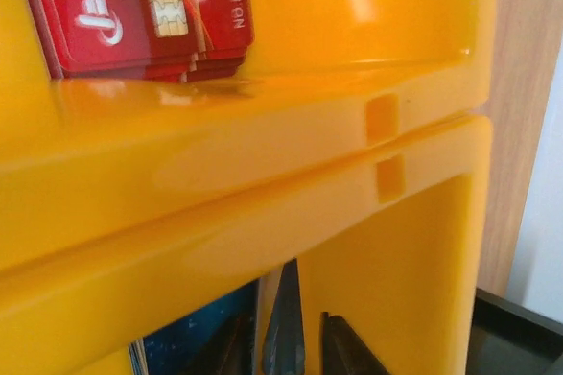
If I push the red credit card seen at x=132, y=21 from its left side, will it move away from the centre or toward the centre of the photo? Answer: Toward the centre.
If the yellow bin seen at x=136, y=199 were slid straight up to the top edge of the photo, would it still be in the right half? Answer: No.
